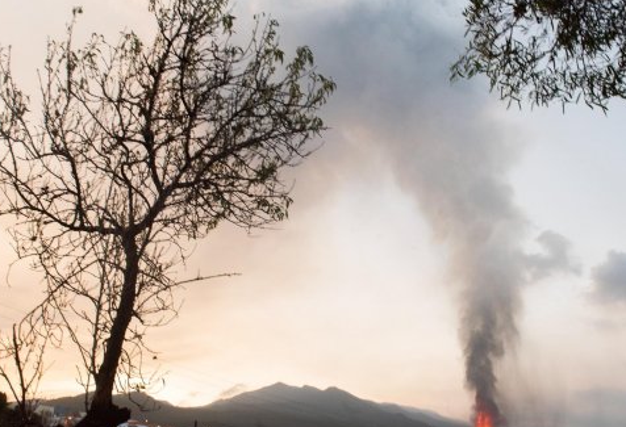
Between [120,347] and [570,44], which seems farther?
[570,44]

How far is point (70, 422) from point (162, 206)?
298 centimetres

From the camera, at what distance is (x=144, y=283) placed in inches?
229

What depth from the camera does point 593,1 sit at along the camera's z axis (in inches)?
275

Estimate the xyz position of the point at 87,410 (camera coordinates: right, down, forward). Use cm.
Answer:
(-210, 184, 507)

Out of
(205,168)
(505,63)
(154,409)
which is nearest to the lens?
(154,409)

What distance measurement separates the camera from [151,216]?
5.95 metres

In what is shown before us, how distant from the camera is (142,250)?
580 cm

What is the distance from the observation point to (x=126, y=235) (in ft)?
19.0

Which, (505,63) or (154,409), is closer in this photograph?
(154,409)

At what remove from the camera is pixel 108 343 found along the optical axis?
214 inches

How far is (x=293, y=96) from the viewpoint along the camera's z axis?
21.8 ft

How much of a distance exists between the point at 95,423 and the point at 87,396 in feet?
0.96

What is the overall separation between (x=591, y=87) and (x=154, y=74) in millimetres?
5746

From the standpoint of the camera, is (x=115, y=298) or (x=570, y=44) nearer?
(x=115, y=298)

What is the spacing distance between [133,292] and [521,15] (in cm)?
614

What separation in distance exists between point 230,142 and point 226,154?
162 millimetres

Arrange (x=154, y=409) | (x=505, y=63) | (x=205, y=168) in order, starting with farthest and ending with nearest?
1. (x=505, y=63)
2. (x=205, y=168)
3. (x=154, y=409)

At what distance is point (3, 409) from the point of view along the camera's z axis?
19453 mm

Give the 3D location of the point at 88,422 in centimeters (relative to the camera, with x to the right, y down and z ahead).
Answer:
(-208, 194, 504)

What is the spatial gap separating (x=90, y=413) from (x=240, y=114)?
356 centimetres

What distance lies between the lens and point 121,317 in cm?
552

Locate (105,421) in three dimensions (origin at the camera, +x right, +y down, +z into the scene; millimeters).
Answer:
(-1955, 1963, 5136)
